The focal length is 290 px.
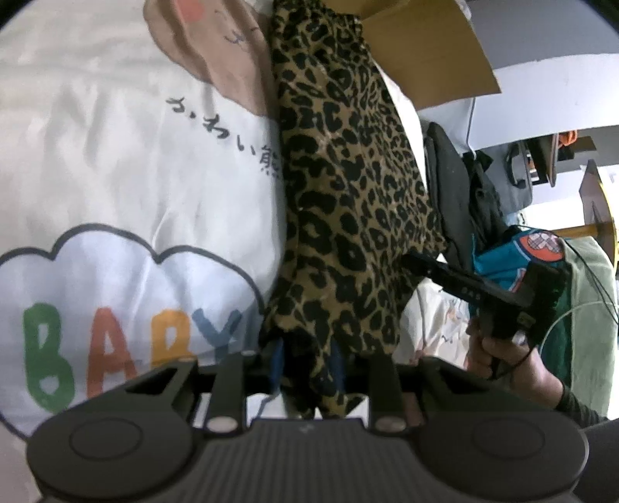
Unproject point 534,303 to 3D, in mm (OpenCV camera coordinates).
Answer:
(265, 40, 253)

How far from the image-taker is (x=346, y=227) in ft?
0.70

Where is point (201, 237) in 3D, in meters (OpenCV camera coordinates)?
(-0.060, -0.018, 0.156)

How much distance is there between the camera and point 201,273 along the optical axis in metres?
0.15

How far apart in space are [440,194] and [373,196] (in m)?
0.26

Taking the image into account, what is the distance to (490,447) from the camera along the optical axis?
0.04 metres

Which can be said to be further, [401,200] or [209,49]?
[401,200]

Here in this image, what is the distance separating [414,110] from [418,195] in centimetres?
23.4

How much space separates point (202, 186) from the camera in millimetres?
158

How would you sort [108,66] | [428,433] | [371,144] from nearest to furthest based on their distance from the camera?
[428,433], [108,66], [371,144]

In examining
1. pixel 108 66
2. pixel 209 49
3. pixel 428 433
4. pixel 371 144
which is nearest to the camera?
pixel 428 433

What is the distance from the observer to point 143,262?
12.8 cm

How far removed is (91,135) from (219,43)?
13.2 centimetres

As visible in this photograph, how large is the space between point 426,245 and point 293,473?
0.39m

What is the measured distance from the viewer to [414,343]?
34.3 centimetres

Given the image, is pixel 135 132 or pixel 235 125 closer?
pixel 135 132

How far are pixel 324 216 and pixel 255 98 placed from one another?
110mm

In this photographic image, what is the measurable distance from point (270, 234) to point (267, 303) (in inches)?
1.88

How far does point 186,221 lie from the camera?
14.9 cm

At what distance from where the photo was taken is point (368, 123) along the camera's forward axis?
0.30 m

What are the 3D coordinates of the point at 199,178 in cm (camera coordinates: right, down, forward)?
(-6.4, -5.4, 15.6)

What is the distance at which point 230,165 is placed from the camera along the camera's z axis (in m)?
0.17

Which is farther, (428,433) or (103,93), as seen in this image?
(103,93)
